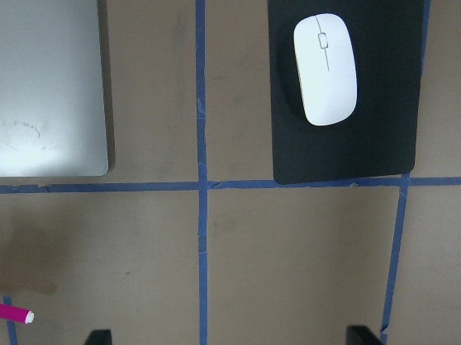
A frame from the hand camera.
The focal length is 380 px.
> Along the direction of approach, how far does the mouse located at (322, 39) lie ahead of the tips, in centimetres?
24.5 centimetres ahead.
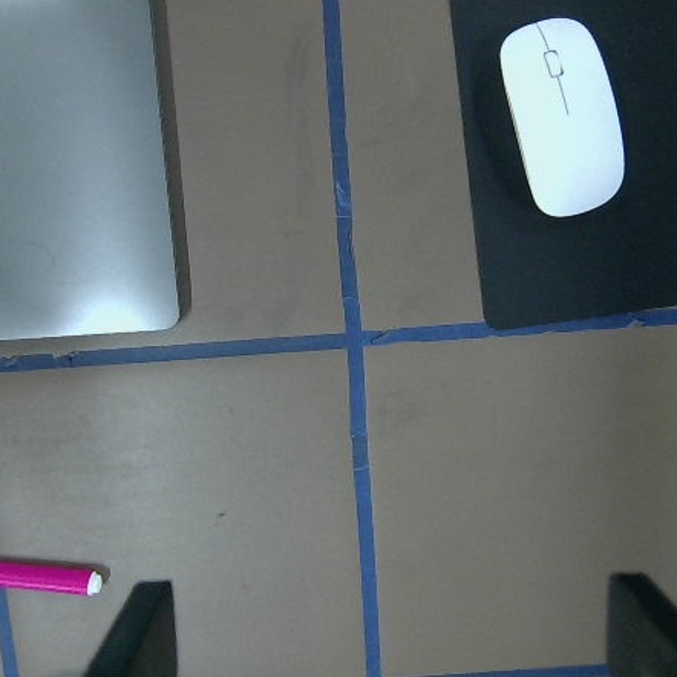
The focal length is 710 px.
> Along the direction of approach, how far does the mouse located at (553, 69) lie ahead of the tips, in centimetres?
25.9 centimetres ahead.
